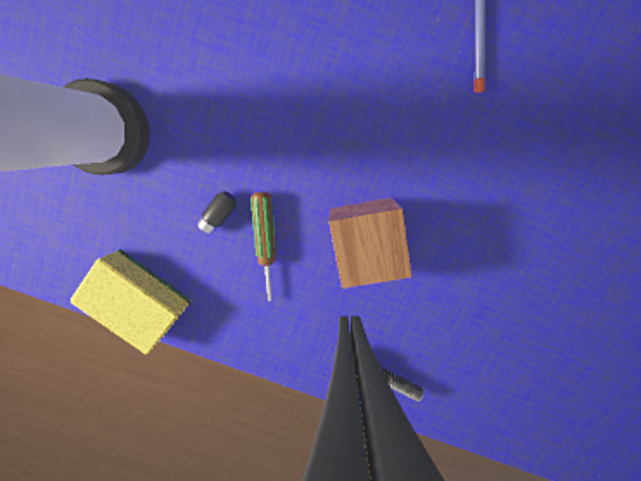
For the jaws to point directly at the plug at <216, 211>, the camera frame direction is up.
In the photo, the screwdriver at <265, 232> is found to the left of the gripper.
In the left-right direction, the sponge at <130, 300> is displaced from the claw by 21 cm left.
